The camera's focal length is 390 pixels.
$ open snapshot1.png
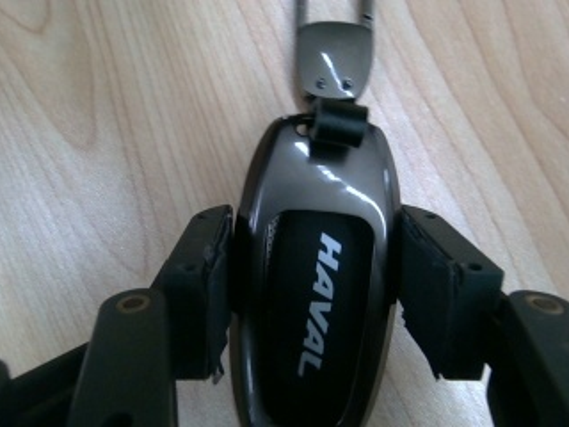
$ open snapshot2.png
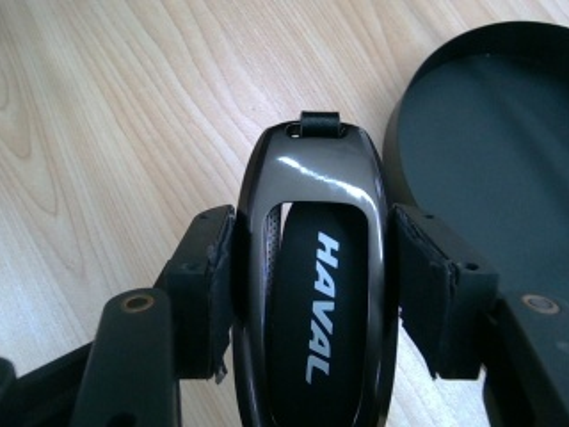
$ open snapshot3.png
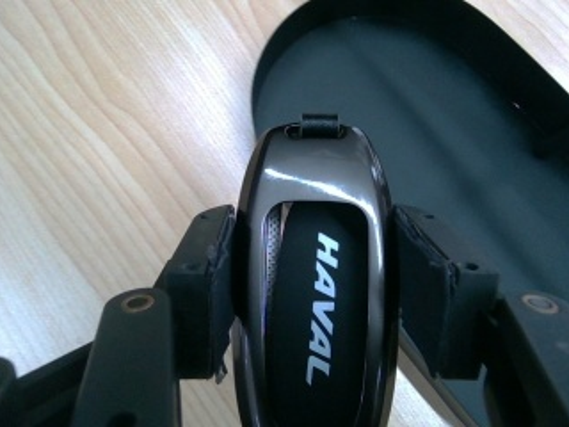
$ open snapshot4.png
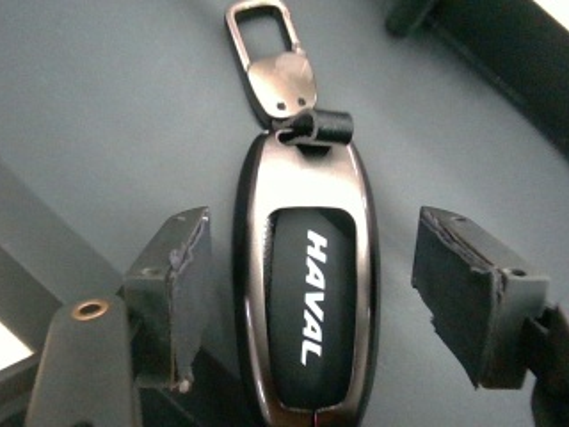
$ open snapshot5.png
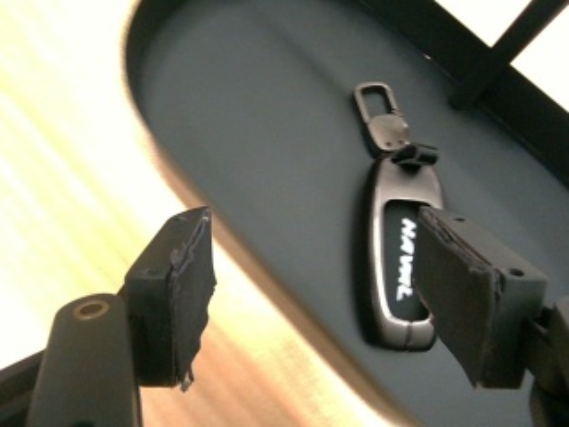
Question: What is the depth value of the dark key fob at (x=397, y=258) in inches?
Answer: 6.7 inches

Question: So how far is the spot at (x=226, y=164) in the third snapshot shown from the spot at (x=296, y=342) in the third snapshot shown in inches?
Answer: 6.1 inches

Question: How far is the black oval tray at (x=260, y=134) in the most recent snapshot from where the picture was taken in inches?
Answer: 8.0 inches

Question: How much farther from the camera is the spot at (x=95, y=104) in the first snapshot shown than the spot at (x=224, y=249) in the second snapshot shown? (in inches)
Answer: 1.0 inches

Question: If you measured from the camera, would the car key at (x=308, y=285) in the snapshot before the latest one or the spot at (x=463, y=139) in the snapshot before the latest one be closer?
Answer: the car key at (x=308, y=285) in the snapshot before the latest one

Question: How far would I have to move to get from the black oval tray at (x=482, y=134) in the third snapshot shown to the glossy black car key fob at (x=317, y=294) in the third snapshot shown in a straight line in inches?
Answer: 7.8 inches

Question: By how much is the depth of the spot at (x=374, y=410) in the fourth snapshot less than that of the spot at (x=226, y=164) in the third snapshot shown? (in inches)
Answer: 4.2 inches

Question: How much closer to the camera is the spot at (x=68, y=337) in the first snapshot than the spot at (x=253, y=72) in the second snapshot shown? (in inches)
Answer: 5.1 inches

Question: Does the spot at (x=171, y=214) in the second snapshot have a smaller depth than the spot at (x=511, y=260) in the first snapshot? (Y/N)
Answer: N

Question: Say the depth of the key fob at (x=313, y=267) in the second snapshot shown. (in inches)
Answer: 3.4 inches

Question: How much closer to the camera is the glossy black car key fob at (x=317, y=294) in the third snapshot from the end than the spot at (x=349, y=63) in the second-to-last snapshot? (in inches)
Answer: 1.9 inches

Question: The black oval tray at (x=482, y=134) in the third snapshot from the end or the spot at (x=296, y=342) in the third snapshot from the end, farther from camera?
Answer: the black oval tray at (x=482, y=134) in the third snapshot from the end

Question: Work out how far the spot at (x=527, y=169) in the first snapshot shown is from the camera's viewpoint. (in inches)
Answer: 4.3 inches

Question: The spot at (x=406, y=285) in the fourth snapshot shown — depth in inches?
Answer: 4.9 inches

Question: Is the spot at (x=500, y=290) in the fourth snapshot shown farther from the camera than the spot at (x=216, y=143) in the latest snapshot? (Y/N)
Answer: N

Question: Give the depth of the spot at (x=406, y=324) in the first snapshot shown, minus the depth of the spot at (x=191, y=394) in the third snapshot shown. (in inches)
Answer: -4.3 inches

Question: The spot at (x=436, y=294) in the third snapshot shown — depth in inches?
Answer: 2.8 inches

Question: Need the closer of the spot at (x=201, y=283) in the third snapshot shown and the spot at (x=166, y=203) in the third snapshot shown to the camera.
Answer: the spot at (x=201, y=283) in the third snapshot shown

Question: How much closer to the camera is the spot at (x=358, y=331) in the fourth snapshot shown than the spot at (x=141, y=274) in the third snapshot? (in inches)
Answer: 4.9 inches

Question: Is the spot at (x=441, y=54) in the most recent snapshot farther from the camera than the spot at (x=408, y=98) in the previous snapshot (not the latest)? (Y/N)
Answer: Y

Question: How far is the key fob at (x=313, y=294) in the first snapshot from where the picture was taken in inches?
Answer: 3.3 inches

